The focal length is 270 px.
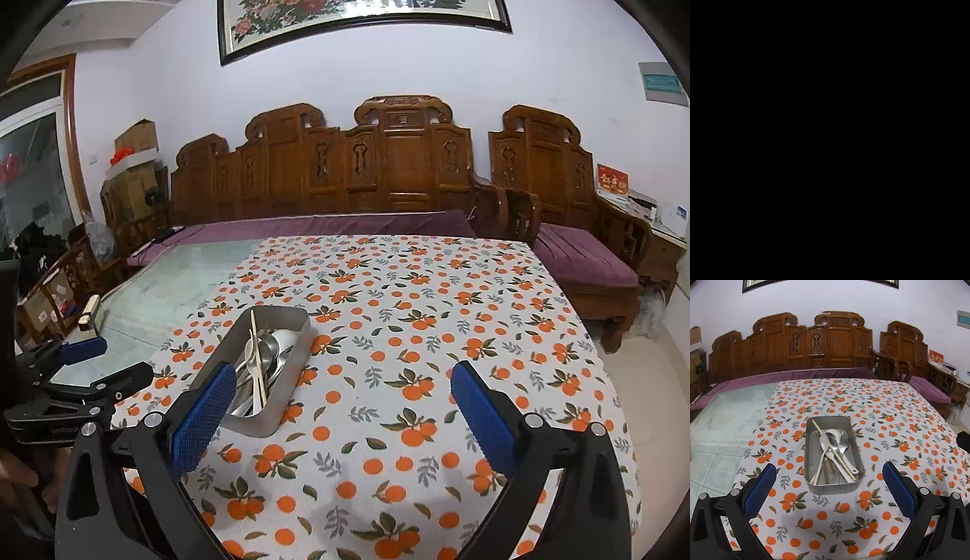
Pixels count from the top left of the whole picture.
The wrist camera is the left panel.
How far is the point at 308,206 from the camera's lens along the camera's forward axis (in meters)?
1.455

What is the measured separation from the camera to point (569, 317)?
383mm

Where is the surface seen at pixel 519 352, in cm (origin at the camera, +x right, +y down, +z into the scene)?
(28.1, 9.8, 34.6)

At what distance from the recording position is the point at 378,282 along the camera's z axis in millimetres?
564

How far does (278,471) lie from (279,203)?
58.19 inches

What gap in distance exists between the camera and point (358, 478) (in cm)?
23.6

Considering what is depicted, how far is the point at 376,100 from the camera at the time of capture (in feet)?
3.753

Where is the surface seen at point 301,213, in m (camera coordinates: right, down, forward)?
(-0.241, -0.445, 1.481)

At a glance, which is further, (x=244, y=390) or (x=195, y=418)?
(x=244, y=390)

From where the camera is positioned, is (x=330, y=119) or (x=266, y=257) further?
(x=330, y=119)

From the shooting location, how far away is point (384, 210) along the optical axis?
134.6 centimetres

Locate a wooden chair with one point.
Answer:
(591, 254)

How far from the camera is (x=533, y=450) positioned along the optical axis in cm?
5.2

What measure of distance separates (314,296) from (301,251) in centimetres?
24.1

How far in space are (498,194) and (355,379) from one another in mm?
736

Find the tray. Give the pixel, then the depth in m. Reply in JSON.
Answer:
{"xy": [297, 370], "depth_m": 0.365}

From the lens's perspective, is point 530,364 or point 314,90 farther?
point 314,90

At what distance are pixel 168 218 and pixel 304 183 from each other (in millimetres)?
1243

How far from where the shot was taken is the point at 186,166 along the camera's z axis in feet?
5.211
